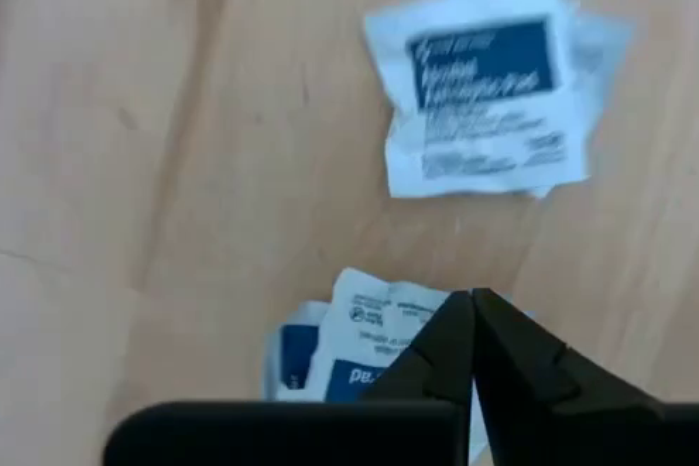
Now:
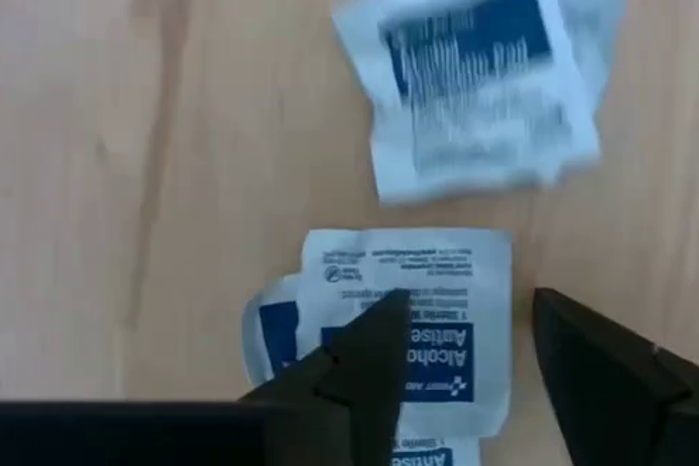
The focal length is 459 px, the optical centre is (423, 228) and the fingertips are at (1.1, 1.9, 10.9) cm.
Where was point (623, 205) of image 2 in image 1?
[601, 221]
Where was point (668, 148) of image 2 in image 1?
[644, 177]
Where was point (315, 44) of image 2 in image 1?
[341, 43]
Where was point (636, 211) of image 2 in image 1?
[610, 229]
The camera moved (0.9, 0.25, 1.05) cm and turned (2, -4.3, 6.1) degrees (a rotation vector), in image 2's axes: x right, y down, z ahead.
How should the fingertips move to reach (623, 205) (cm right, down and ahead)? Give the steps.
In image 1: (601, 221)
Lens distortion: small
With the camera's turn undone = (601, 221) rotated by (-2, 4.3, -6.1) degrees = (641, 216)
Parallax in x = 641 - 623 = 18 px
Pixels from centre = 641 - 423 = 218 px
Depth = (focal length * move right - pixels from centre * move ahead) / parallax = (459 * 0.9 - 218 * 1.05) / 18 = (413.1 - 228.9) / 18 = 184.2 / 18 = 10.2 cm
Right of the camera = (x - centre x) * depth / focal length = (623 - 423) * 10.2 / 459 = 4.4 cm
Down from the camera = (y - centre y) * depth / focal length = (205 - 228) * 10.2 / 459 = -0.5 cm
Offset = (right, down, depth) - fingertips = (4.4, -0.5, 10.2) - (1.1, 1.9, 10.9) = (3.3, -2.4, -0.7) cm
Would closing now pinch that exact spot? no
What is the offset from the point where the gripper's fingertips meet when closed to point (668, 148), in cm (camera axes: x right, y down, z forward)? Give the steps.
In image 1: (644, 177)
Lens distortion: small
With the camera's turn undone = (644, 177) rotated by (-2, 4.3, -6.1) degrees = (681, 166)
Parallax in y = 166 - 148 = 18 px
Pixels from centre = 166 - 228 = -62 px
Depth = (focal length * move down - pixels from centre * move ahead) / parallax = (459 * 0.25 - (-62) * 1.05) / 18 = (114.75 - (-65.1)) / 18 = 179.85 / 18 = 10.0 cm
Right of the camera = (x - centre x) * depth / focal length = (668 - 423) * 10.0 / 459 = 5.3 cm
Down from the camera = (y - centre y) * depth / focal length = (148 - 228) * 10.0 / 459 = -1.7 cm
Offset = (right, down, depth) - fingertips = (5.3, -1.7, 10.0) - (1.1, 1.9, 10.9) = (4.2, -3.6, -0.9) cm
Would closing now pinch that exact spot? no
